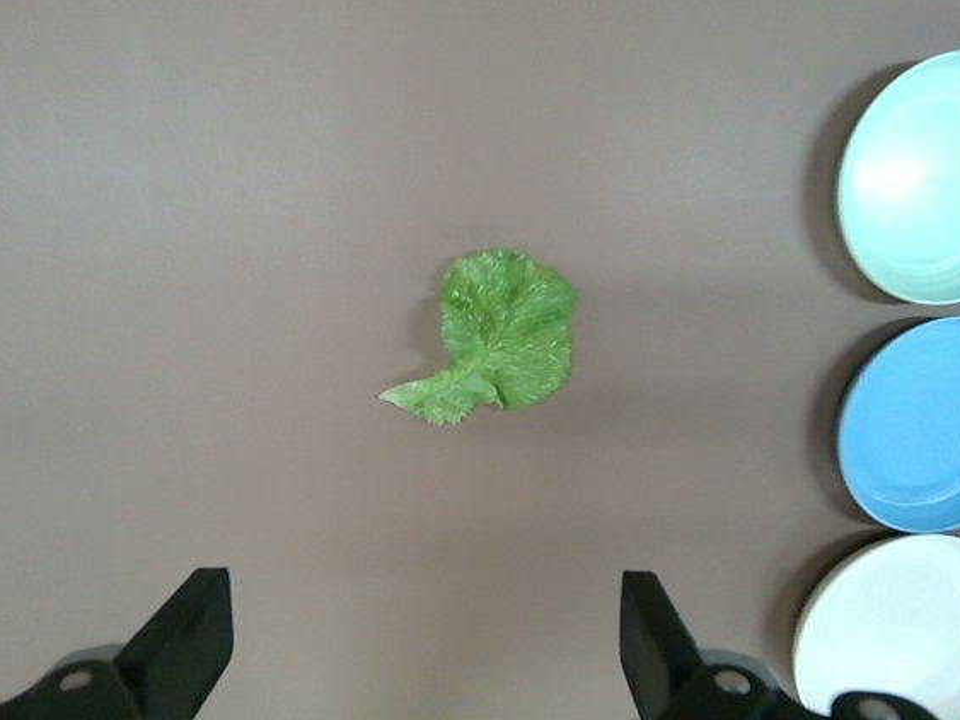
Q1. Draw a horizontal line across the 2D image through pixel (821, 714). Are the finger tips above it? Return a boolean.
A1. True.

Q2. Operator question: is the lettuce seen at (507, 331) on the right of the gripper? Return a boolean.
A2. true

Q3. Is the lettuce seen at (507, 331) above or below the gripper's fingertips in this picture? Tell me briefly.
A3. In the picture, the lettuce seen at (507, 331) is above the gripper's fingertips.

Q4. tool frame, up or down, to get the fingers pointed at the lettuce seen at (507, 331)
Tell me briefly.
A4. Go up.

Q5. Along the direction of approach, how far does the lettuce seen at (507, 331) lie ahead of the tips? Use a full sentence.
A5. The axial distance from the jaws to the lettuce seen at (507, 331) is 36.7 cm.

